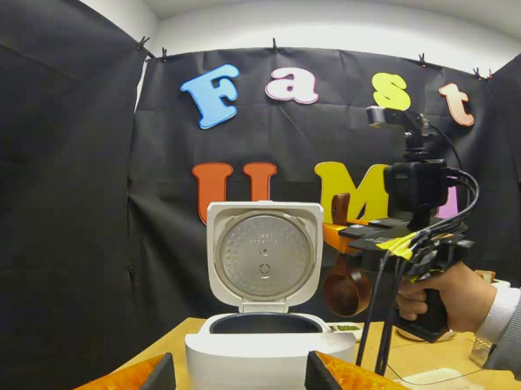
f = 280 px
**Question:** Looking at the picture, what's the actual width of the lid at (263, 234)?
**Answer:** 9.2 in

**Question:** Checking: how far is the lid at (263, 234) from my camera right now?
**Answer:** Approximately 22.5 in.

